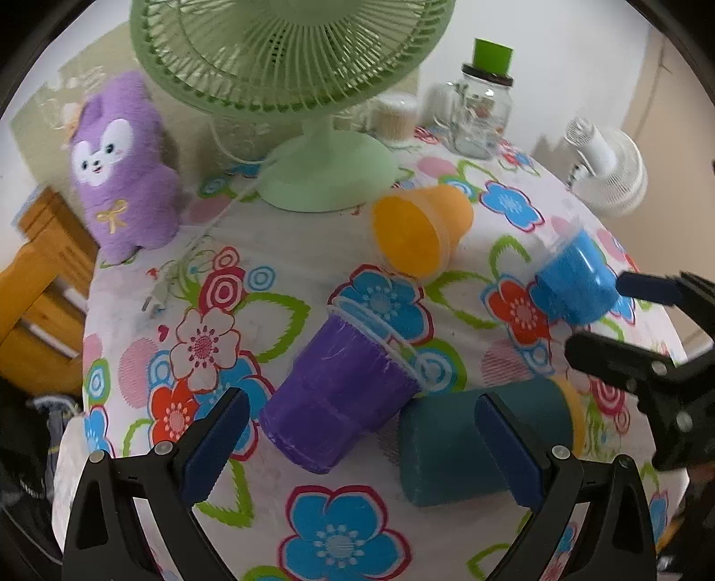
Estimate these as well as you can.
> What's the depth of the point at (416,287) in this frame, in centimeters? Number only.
22.3
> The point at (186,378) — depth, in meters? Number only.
0.184
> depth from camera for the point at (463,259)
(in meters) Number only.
0.238
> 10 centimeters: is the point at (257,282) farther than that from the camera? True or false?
true
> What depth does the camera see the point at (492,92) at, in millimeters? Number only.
241
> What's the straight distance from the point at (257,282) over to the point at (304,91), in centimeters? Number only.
16.1
